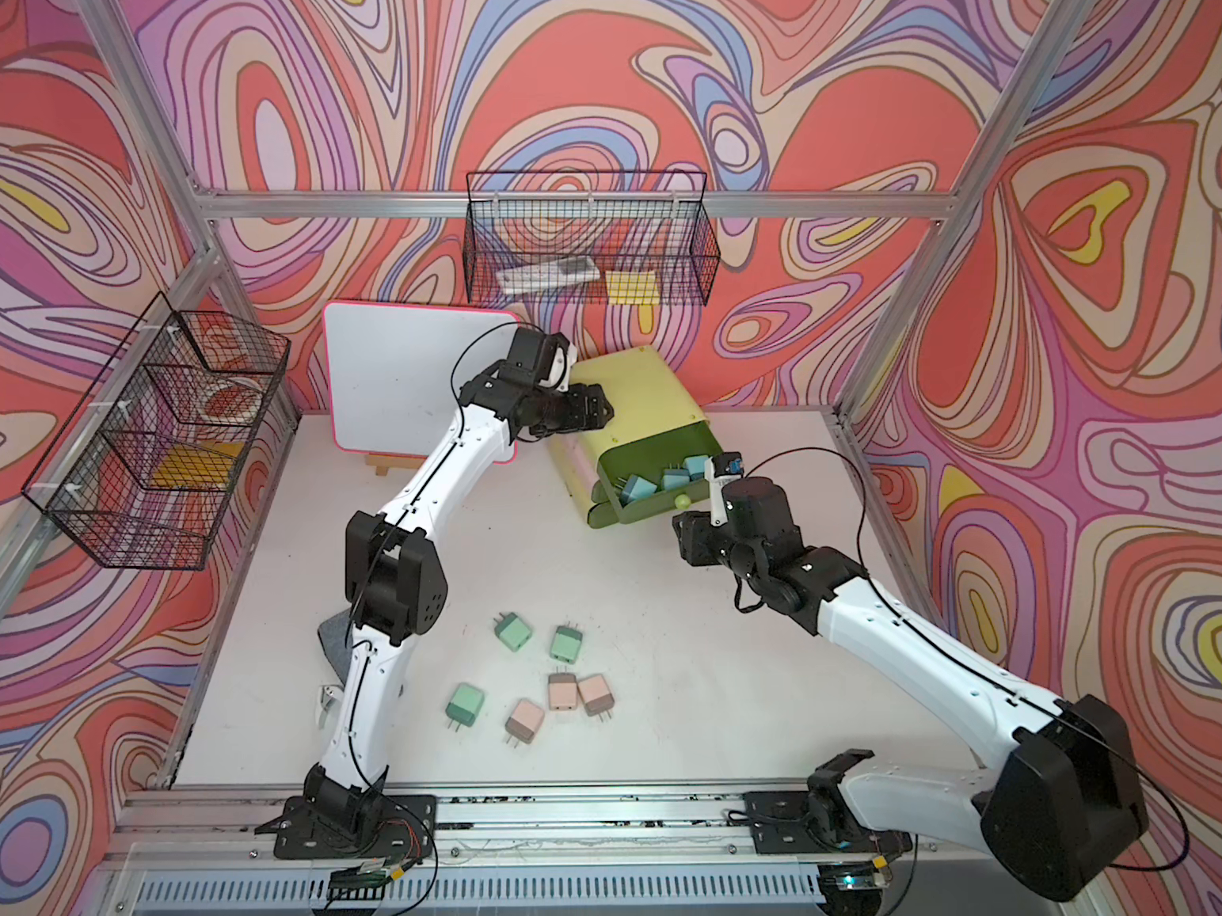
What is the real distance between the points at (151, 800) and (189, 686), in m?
0.169
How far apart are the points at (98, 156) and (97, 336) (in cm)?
22.8
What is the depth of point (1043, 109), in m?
0.775
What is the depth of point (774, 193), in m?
0.915
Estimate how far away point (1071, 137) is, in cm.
73.3
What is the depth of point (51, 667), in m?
0.664
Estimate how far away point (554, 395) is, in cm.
80.9
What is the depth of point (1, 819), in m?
0.595
